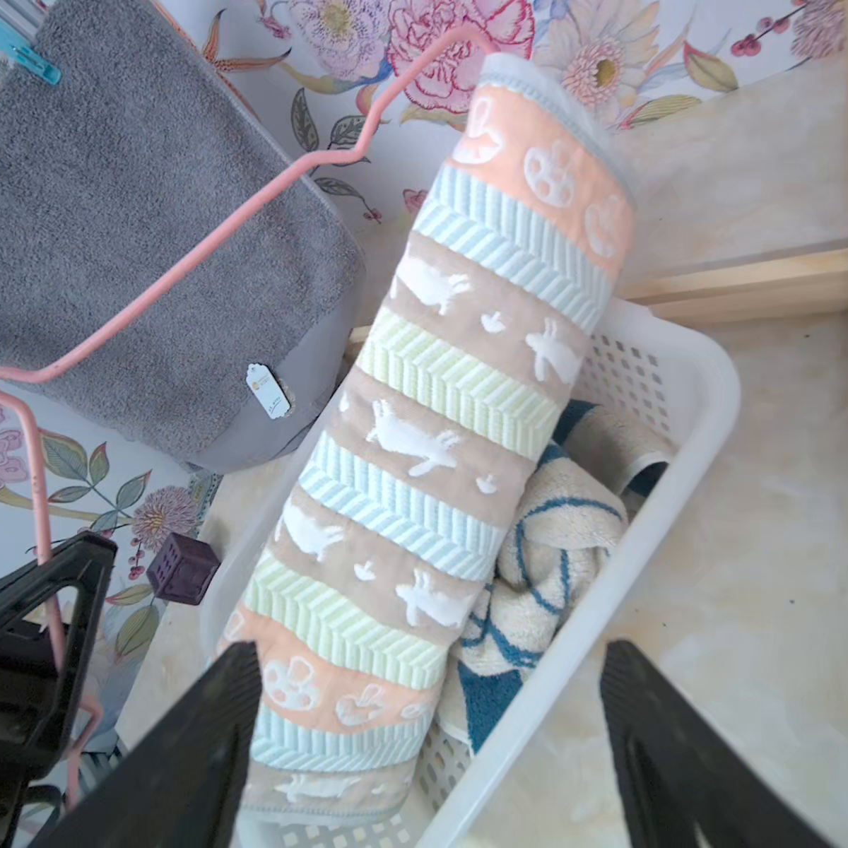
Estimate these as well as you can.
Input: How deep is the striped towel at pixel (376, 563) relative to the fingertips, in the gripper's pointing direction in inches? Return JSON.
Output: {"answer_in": 4.2}
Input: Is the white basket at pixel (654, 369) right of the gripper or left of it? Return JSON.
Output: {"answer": "right"}
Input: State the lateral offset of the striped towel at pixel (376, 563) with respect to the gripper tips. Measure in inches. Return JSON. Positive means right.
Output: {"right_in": -1.0}
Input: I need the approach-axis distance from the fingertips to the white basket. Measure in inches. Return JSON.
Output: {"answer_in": 6.8}
